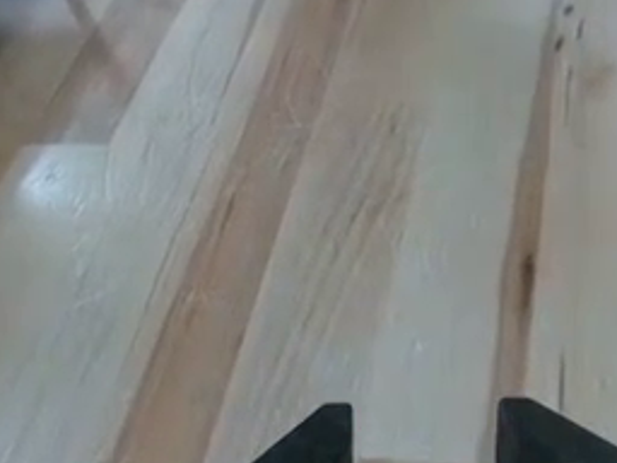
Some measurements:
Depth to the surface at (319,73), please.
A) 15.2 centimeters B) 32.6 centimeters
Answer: B
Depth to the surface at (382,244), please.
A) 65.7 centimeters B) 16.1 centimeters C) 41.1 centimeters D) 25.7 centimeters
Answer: D
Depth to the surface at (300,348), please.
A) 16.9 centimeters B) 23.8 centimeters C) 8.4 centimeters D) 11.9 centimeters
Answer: B
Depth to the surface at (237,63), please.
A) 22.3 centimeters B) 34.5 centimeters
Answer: B
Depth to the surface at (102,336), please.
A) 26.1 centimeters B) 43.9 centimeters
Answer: A
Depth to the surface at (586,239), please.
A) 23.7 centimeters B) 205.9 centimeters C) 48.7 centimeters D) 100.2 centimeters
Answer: A
